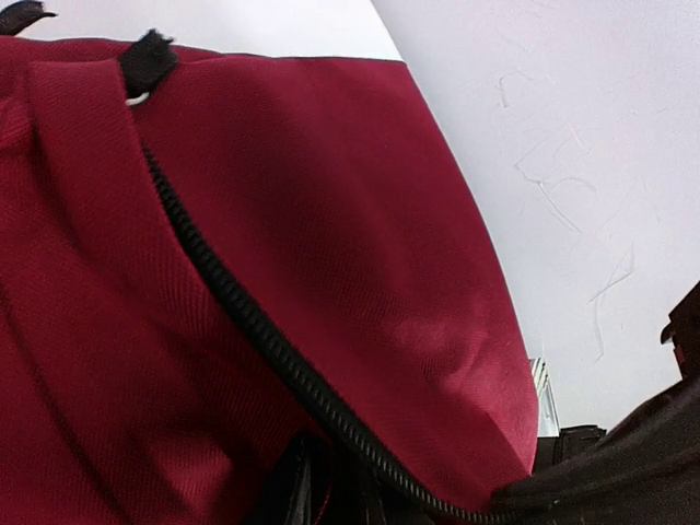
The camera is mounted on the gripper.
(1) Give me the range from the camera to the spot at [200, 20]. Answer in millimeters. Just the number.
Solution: 247
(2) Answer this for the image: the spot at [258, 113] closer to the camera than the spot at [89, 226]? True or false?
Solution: false
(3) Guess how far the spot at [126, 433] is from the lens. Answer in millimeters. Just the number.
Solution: 76
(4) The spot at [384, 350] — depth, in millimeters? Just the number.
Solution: 110
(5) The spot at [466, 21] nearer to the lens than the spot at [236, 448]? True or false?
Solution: false
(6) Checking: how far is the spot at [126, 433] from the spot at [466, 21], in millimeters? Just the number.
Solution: 585
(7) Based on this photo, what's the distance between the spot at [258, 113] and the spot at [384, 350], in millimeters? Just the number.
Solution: 79
